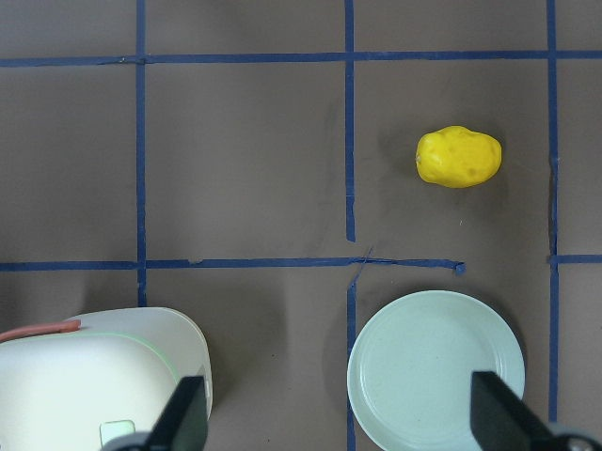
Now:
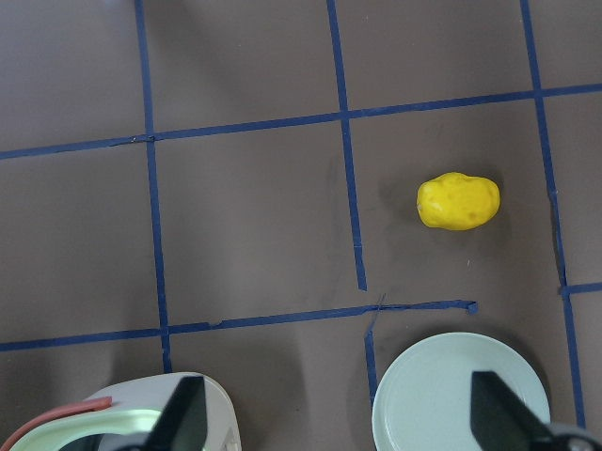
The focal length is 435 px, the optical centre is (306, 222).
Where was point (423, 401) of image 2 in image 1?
[400, 357]
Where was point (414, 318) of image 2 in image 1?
[400, 274]
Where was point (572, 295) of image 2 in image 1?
[561, 265]
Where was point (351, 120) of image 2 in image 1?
[356, 62]
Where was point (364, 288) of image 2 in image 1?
[352, 239]
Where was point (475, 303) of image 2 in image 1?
[463, 264]
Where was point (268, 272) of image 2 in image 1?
[255, 213]
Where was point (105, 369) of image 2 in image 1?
[77, 297]
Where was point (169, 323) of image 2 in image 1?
[147, 257]
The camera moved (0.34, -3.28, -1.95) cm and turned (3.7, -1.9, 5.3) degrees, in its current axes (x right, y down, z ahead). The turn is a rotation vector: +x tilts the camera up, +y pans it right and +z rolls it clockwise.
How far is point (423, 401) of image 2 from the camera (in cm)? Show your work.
Match in image 1: (400, 357)
Lens distortion: small
Without the rotation = (400, 357) rotated by (-3.7, 1.9, -5.3) degrees = (431, 379)
Disparity in y = 379 - 401 = -22 px
Pixels from centre = 379 - 222 = 157 px
Depth = (focal length * move down - pixels from centre * move ahead) / disparity = (435 * (-3.28) - 157 * (-1.95)) / (-22) = (-1426.8 - (-306.15)) / (-22) = -1120.65 / (-22) = 50.9 cm
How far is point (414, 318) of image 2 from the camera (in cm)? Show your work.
Match in image 1: (400, 274)
Lens distortion: small
Without the rotation = (400, 274) rotated by (-3.7, 1.9, -5.3) degrees = (422, 293)
Disparity in y = 293 - 318 = -25 px
Pixels from centre = 293 - 222 = 71 px
Depth = (focal length * move down - pixels from centre * move ahead) / disparity = (435 * (-3.28) - 71 * (-1.95)) / (-25) = (-1426.8 - (-138.45)) / (-25) = -1288.35 / (-25) = 51.5 cm
